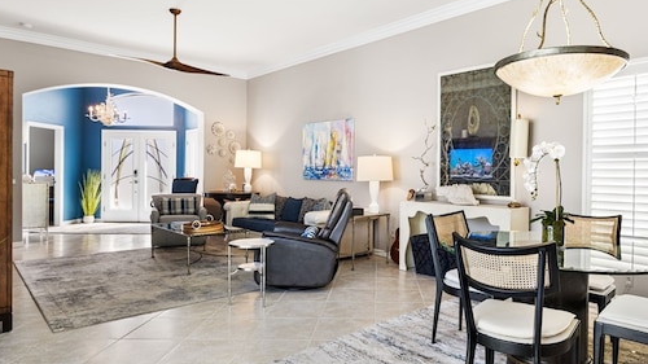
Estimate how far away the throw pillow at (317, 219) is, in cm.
574.6
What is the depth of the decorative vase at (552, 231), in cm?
274.0
